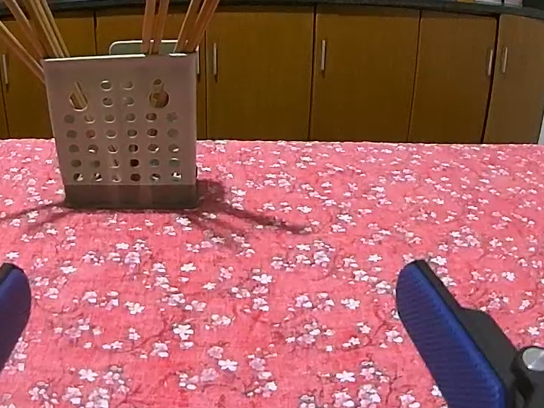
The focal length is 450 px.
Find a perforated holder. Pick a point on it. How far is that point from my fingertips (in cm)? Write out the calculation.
Where the fingertips would meet: pixel (218, 267), depth ≈ 12.9 cm
Perforated holder: pixel (126, 151), depth ≈ 38.9 cm
Forward = object depth - fingertip depth = 38.9 - 12.9 = 26.0 cm
Right of the fingertips ≈ -7.9 cm
Down from the fingertips ≈ -3.1 cm
Straight-line distance = √(forward² + right² + down²) = √(26.0² + (-7.9)² + (-3.1)²) = 27.3 cm
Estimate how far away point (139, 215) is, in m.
0.400
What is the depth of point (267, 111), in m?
1.605
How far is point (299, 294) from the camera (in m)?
0.297
